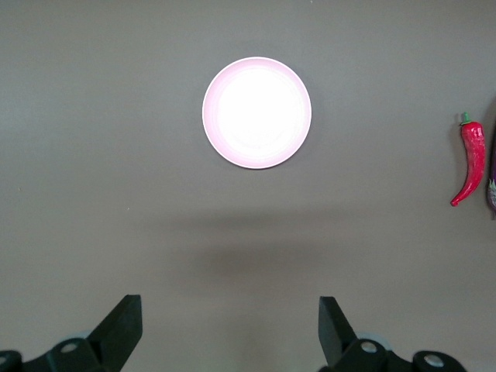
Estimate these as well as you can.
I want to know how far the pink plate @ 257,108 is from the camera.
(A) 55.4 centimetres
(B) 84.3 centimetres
A
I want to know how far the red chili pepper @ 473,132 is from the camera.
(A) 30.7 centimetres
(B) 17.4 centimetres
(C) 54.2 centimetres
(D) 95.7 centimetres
C
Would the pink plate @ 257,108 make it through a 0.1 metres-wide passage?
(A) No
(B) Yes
A
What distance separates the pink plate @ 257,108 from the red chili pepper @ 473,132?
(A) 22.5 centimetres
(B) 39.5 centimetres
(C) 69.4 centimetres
B
